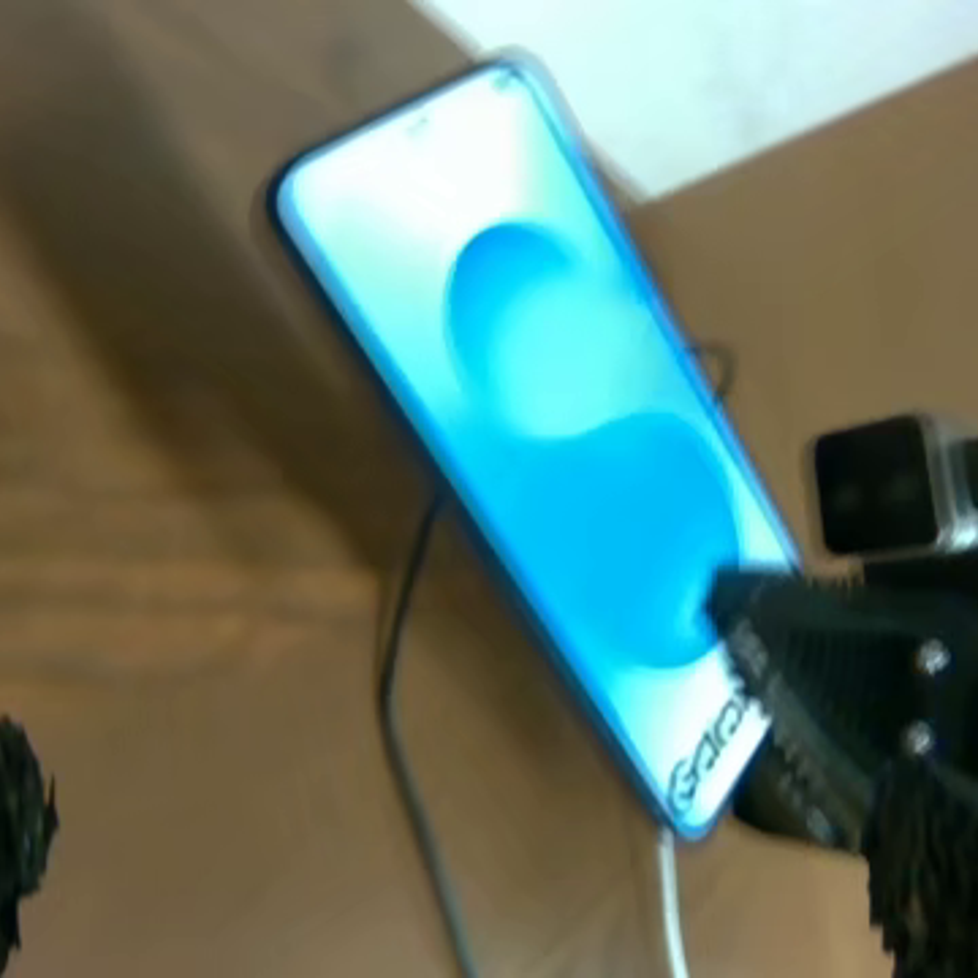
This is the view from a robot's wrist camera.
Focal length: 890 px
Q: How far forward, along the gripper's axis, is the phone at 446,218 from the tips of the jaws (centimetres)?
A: 9.7cm
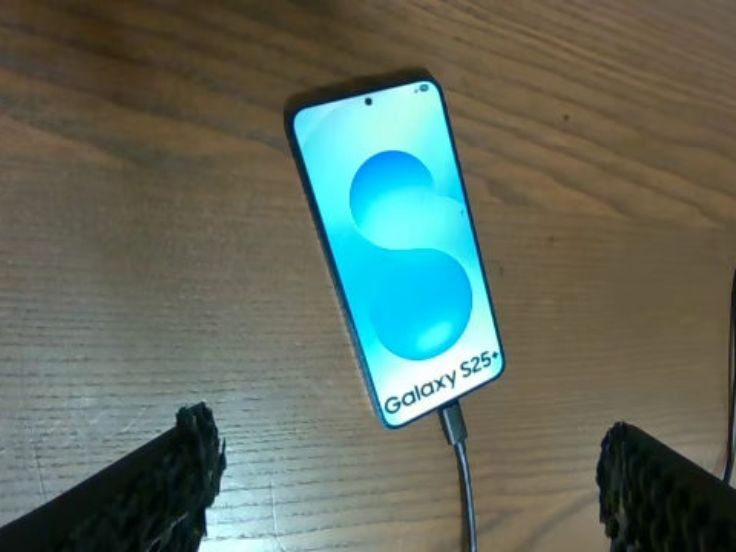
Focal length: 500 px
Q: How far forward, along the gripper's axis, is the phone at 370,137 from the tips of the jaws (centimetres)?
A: 15.3cm
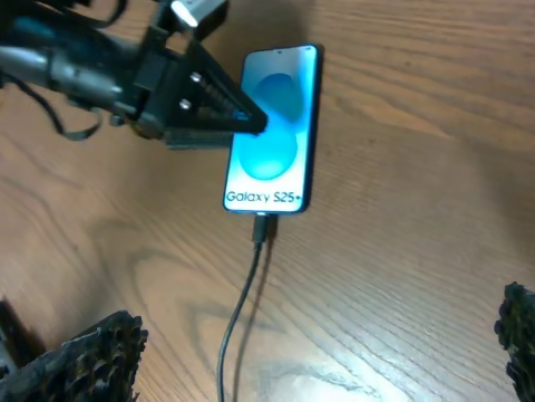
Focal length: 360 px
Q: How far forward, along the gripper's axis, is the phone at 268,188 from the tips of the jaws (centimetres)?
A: 21.3cm
